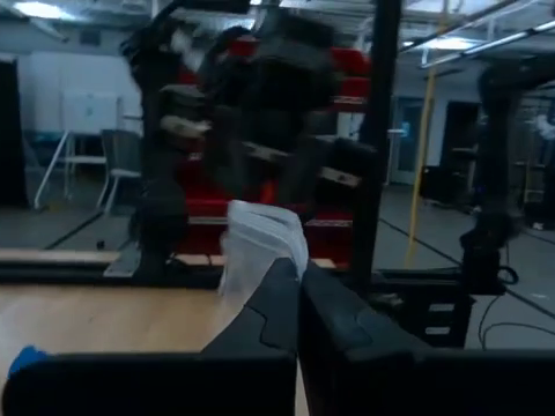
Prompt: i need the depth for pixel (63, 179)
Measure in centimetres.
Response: ~442.4 cm

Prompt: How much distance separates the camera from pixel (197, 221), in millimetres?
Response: ~1897 mm

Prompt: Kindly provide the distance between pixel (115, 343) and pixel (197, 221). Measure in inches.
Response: ~57.5 in

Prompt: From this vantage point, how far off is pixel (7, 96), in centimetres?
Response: ~380.8 cm

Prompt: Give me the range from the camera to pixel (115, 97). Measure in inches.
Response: ~170.9 in

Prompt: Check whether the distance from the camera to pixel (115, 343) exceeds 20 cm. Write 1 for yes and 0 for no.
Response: 1

